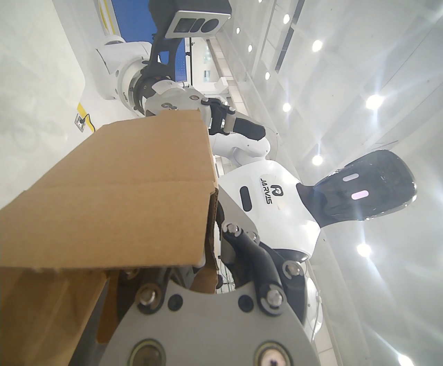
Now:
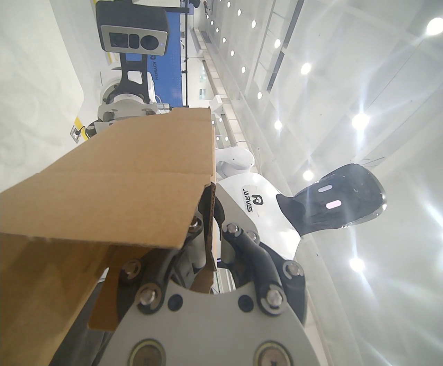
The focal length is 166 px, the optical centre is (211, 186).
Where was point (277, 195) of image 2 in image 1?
[296, 185]
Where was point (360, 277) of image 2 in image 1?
[367, 262]
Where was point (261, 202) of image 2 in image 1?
[280, 193]
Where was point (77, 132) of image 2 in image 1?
[82, 121]
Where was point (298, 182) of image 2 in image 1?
[306, 168]
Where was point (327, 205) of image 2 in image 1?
[353, 195]
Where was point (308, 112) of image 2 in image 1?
[319, 93]
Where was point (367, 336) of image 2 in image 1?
[372, 319]
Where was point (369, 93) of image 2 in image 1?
[384, 73]
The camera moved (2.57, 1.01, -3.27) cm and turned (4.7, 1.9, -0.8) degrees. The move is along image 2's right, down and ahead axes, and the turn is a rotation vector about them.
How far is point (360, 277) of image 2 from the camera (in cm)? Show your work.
In image 1: (367, 262)
Lens distortion: too large to triangulate
Estimated depth ≈ 328.0 cm
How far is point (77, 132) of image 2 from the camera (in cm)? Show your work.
In image 1: (82, 121)
Lens distortion: too large to triangulate
Estimated depth ≈ 147.1 cm
